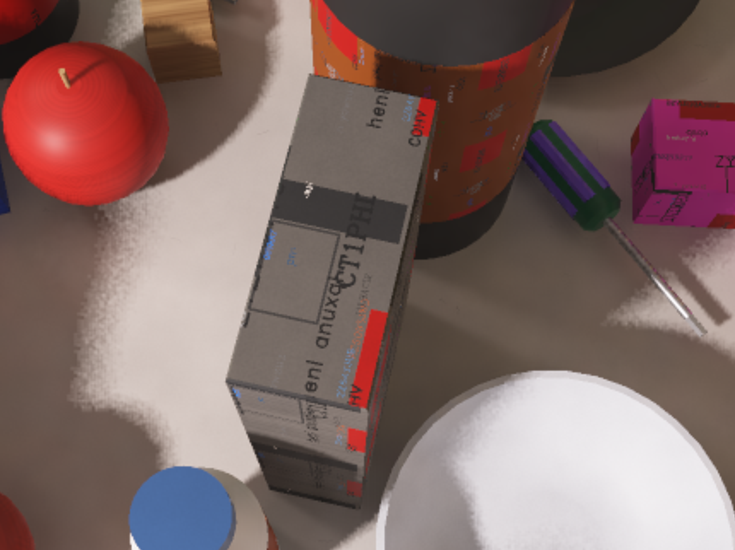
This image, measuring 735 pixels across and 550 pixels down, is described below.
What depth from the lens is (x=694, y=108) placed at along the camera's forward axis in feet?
1.503

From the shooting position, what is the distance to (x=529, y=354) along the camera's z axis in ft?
1.491

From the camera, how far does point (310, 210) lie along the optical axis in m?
0.291

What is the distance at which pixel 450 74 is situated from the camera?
32.9 cm

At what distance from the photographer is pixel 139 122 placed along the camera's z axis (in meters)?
0.434

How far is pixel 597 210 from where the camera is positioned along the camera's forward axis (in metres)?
0.458

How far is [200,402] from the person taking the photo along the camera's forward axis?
444 mm
